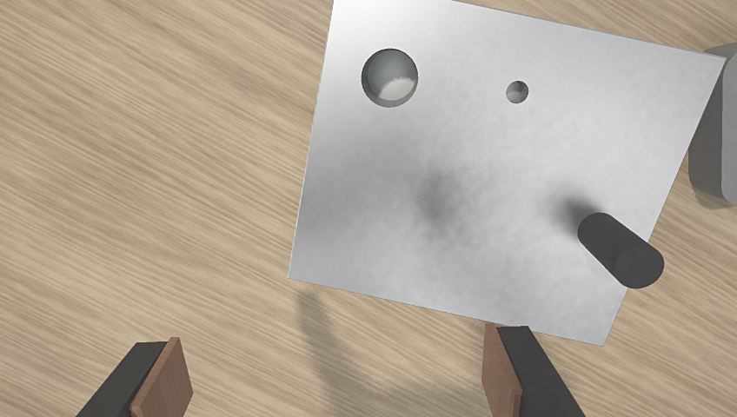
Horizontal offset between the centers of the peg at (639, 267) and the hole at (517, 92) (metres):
0.051
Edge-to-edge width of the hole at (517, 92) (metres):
0.006
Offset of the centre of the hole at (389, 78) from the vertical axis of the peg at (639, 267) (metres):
0.079
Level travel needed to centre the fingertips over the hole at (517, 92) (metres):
0.074
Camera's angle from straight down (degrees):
18
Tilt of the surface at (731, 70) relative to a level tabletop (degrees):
0
